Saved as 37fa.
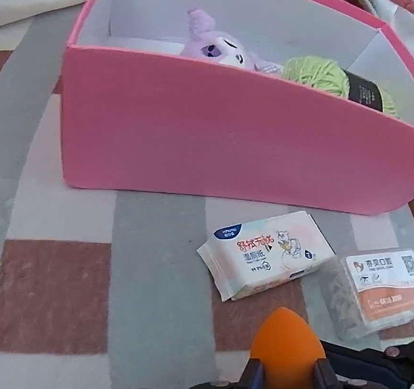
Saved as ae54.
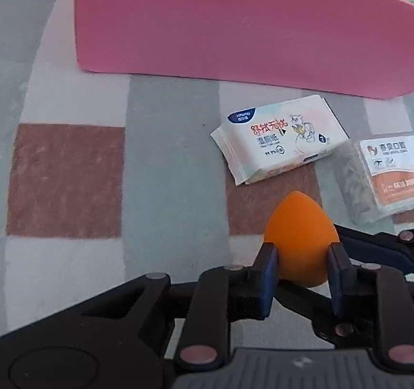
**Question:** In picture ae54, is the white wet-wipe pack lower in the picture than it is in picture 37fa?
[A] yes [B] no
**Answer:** B

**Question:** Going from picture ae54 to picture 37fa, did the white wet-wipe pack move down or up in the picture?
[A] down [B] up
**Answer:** A

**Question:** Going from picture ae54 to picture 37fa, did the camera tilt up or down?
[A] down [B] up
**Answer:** B

